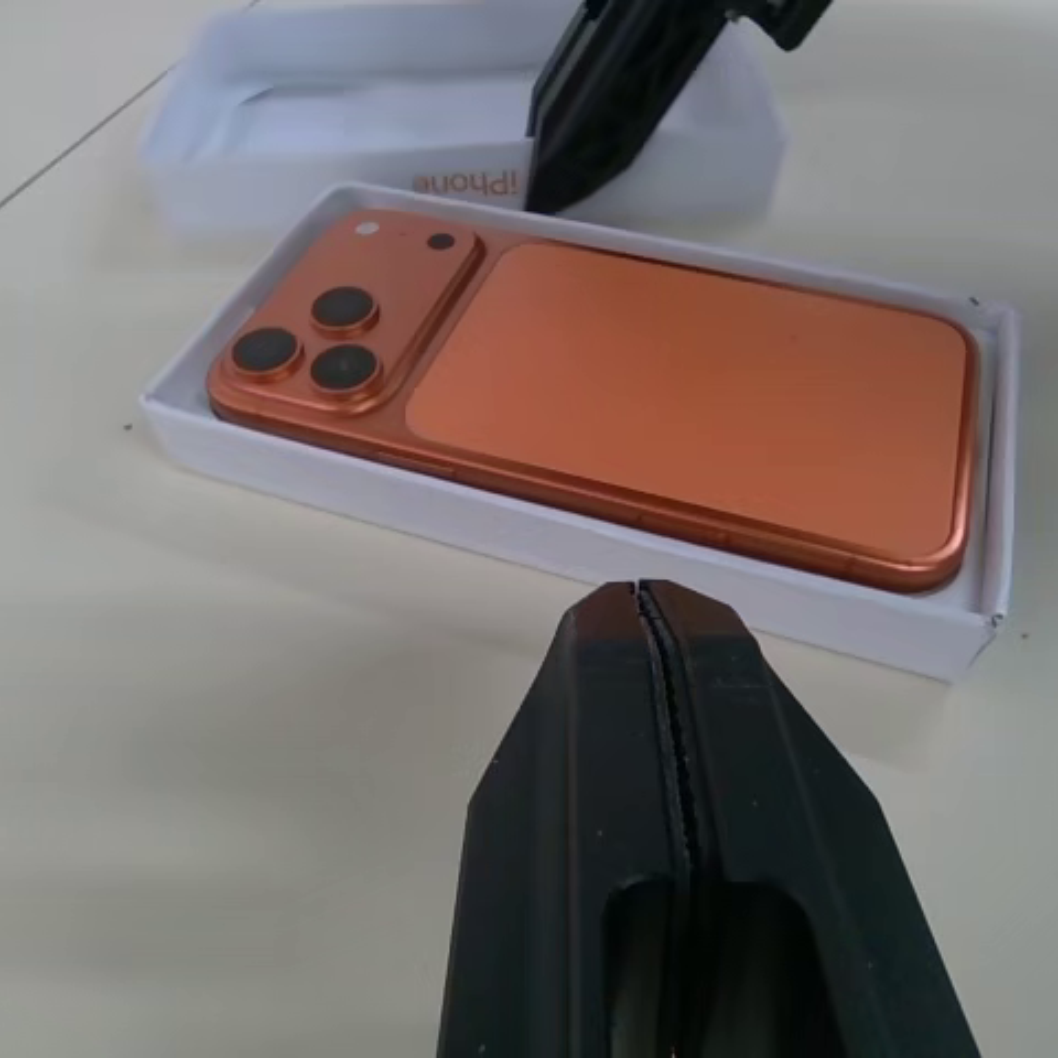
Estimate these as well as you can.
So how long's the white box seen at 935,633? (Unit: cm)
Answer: Roughly 17.8 cm at its longest.
